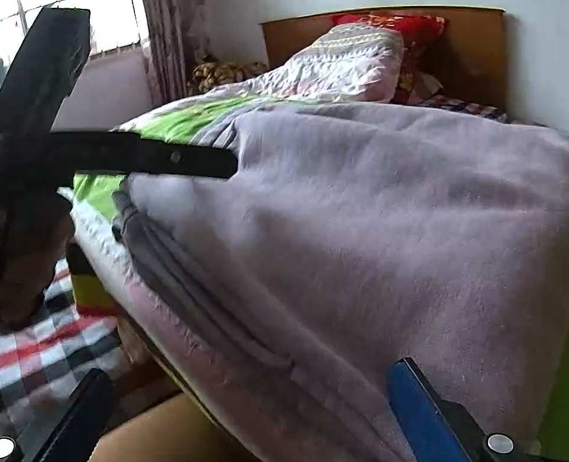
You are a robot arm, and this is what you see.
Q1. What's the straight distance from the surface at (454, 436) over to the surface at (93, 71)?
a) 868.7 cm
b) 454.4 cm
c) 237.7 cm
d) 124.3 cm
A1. c)

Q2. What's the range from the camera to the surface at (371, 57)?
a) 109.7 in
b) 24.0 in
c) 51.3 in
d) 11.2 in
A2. c)

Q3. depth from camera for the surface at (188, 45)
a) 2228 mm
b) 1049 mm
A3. a)

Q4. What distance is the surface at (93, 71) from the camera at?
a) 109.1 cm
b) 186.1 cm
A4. b)

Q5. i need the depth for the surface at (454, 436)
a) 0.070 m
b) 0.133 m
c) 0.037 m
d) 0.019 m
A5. a)

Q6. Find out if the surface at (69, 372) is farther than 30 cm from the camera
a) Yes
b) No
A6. a)

